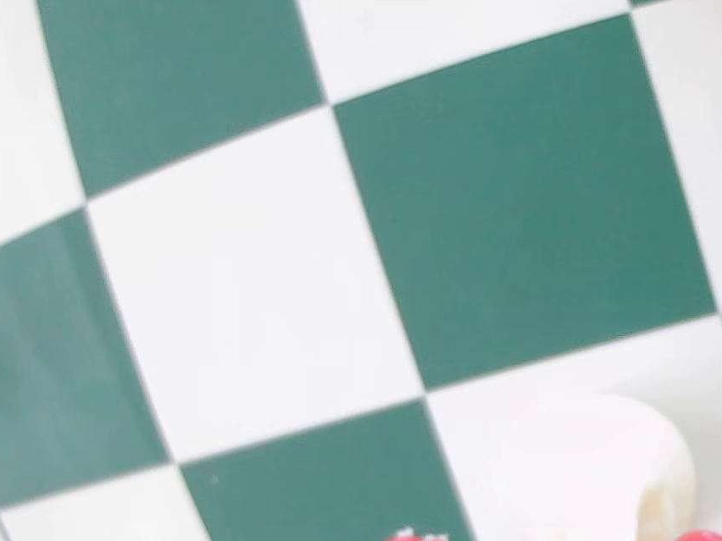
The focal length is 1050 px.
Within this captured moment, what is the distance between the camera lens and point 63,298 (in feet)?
0.457

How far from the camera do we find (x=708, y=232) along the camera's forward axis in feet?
0.379

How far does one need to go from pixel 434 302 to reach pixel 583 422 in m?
0.023

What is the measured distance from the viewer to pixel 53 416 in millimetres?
143

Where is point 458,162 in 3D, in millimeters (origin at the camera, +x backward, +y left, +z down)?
(-122, -11, -13)

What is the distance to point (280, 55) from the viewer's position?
0.125 m

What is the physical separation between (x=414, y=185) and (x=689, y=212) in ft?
0.106

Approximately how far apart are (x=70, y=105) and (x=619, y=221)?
7.4 centimetres

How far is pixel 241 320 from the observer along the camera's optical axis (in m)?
0.132

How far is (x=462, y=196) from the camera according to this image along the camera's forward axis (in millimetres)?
122

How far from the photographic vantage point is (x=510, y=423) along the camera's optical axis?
0.412 ft

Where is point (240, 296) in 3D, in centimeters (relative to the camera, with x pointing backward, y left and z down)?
(-13.2, 1.6, 0.3)

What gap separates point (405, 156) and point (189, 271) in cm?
3.2

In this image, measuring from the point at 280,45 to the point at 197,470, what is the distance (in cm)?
5.7

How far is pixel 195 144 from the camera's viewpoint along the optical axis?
13.0 centimetres

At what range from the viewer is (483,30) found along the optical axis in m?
0.119

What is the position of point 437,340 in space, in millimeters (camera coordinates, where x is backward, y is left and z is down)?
(-126, -9, 9)
